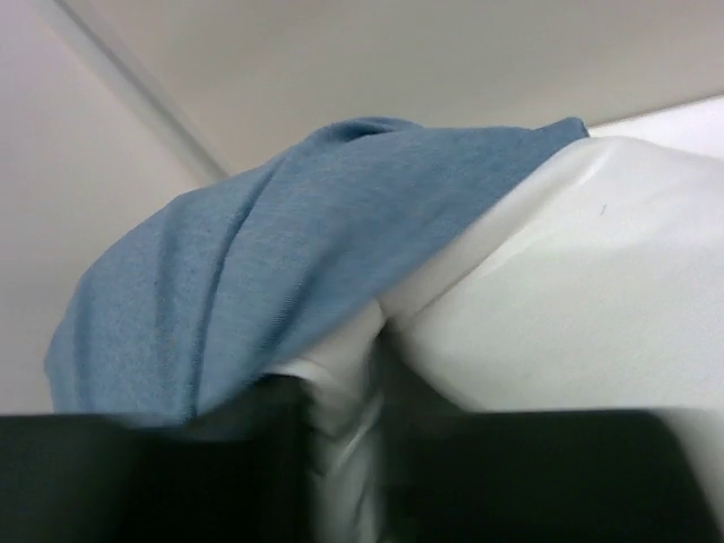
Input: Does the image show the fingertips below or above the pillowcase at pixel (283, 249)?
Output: Below.
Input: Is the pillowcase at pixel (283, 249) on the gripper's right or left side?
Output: Left.
